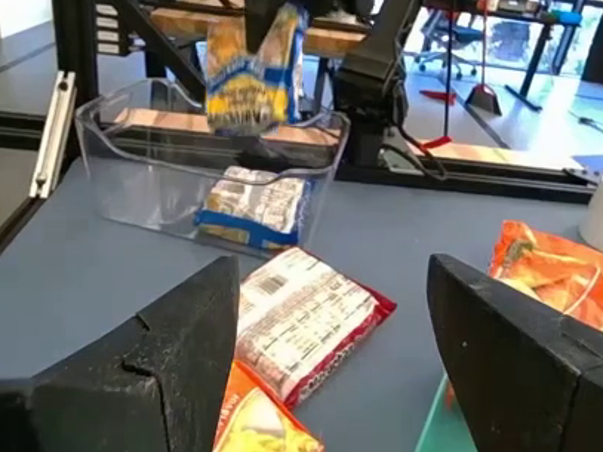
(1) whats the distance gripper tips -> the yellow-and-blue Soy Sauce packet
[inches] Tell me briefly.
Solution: The separation between the fingertips and the yellow-and-blue Soy Sauce packet measures 14.3 inches.
